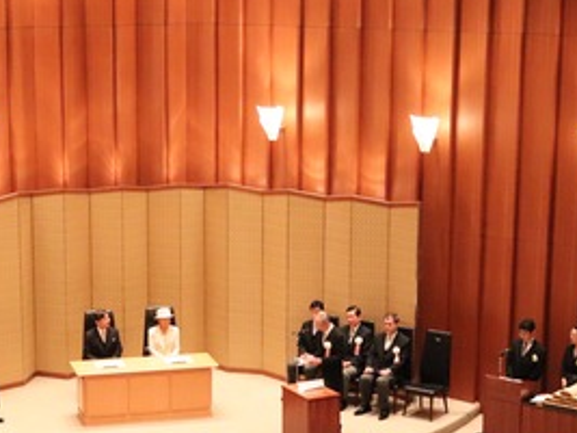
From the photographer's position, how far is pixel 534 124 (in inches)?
650

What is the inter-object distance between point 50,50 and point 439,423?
6483 mm

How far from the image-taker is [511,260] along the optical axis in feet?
55.4

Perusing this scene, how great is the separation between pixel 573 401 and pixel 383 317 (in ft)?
9.25

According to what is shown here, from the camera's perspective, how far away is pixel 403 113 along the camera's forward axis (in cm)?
1721

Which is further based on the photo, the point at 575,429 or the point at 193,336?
the point at 193,336

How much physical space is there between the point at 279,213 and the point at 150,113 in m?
2.08

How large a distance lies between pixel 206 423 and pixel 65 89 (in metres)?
4.59

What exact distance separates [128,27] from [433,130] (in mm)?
4024

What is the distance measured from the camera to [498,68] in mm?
16620

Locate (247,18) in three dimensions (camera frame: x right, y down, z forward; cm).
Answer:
(-51, -242, 1765)

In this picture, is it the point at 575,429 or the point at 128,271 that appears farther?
the point at 128,271

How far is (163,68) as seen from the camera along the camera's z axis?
17911 millimetres

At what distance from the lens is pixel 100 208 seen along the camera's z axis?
707 inches

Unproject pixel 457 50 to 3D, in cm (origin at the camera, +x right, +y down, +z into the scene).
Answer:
(192, -189, 1681)

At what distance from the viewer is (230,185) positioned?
18071mm

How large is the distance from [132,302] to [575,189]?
5675 mm

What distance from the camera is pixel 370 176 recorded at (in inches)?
687

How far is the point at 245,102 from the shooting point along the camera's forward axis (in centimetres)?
1789

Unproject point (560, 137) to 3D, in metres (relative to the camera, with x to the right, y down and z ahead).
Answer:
(3.02, -0.87, 16.39)
